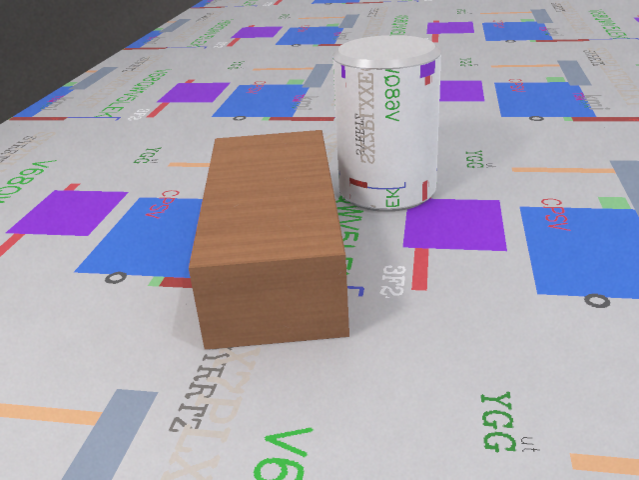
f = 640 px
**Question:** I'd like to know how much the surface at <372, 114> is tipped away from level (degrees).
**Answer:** 90

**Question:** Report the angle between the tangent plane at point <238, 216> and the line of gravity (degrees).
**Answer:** 90

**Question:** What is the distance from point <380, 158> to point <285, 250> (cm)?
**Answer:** 14

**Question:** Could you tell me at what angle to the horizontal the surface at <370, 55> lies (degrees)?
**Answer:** 1

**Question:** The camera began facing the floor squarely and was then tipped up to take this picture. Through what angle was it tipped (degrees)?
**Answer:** 59

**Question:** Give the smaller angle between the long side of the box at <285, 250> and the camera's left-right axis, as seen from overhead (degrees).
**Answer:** 86

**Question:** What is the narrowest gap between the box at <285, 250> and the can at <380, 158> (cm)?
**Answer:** 1

